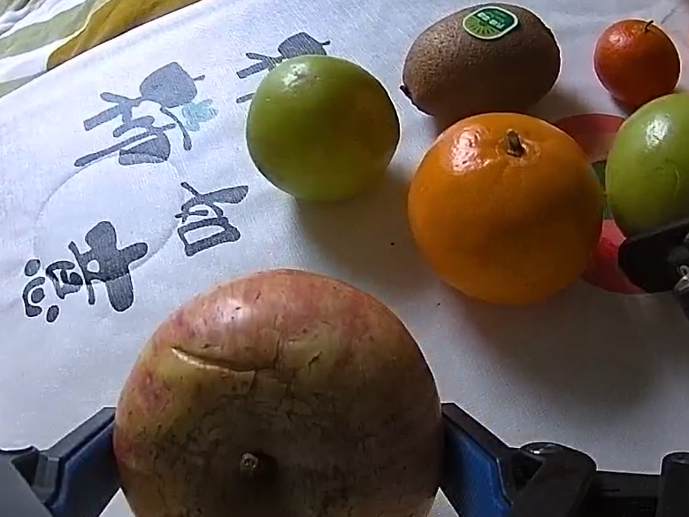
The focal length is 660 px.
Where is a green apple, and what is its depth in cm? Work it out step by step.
Location: (323, 124)
Edge pixels: (255, 94), (388, 163)
Size in the image = √((388 − 255)² + (163 − 94)²) = 150 px
Real size ≈ 5.2 cm
Depth = focal length × real size / size in the image = 660 × 5.2 / 150 = 22.9 cm
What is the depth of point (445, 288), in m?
0.21
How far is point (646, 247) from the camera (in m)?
0.17
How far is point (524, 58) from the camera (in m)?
0.23
